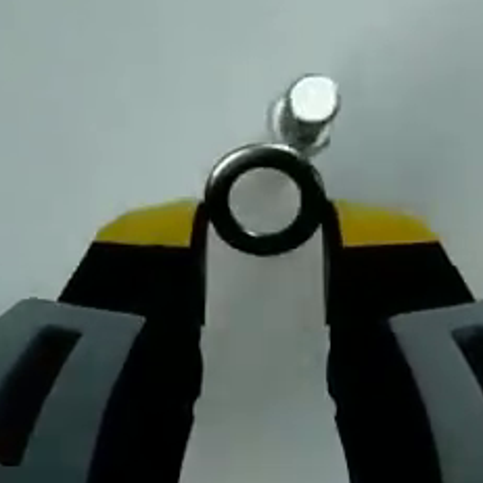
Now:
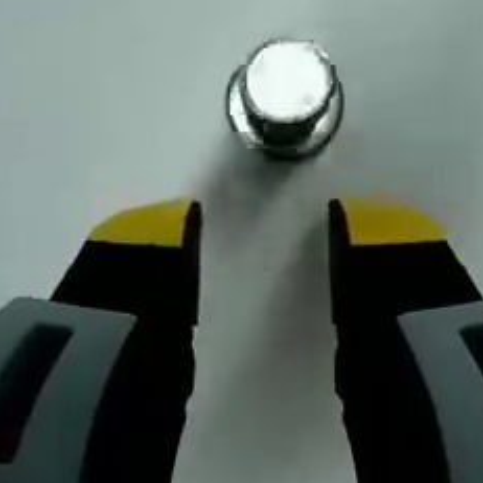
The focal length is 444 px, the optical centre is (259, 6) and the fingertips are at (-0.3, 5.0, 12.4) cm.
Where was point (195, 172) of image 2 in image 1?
[204, 174]
